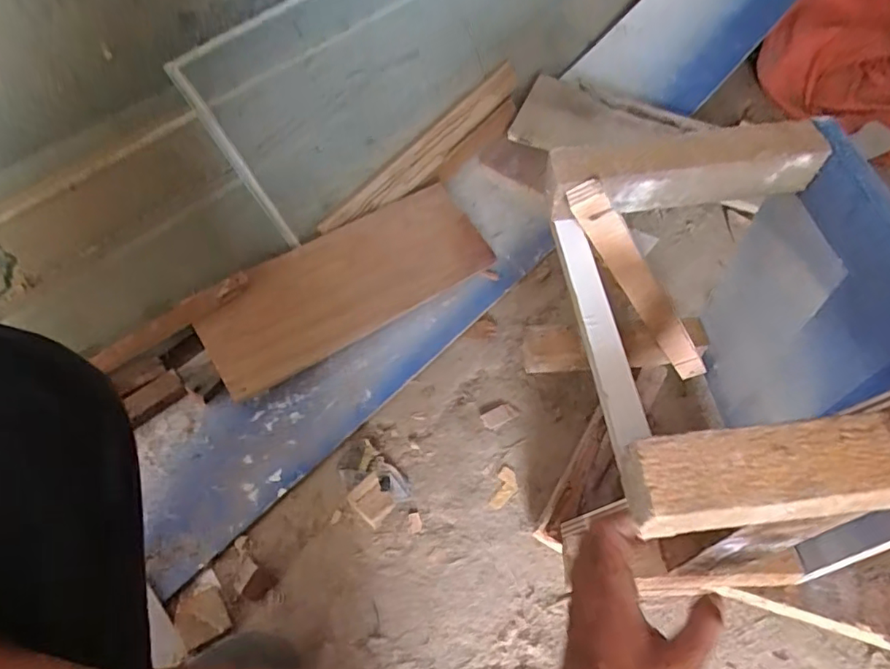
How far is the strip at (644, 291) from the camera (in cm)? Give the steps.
Opposite edges: (578, 184), (697, 376)
Real span ≈ 20.6 cm
Span in pixels = √((697 - 578)² + (376 - 184)²) = 226 px
Focal length ≈ 560 px
Distance from the camera = focal length × real span / span in pixels = 560 × 20.6 / 226 = 51.0 cm
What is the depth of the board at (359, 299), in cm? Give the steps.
Opposite edges: (209, 355), (467, 216)
Real span ≈ 38.2 cm
Span in pixels = √((467 - 209)² + (355 - 216)²) = 293 px
Distance from the camera = focal length × real span / span in pixels = 560 × 38.2 / 293 = 73.0 cm
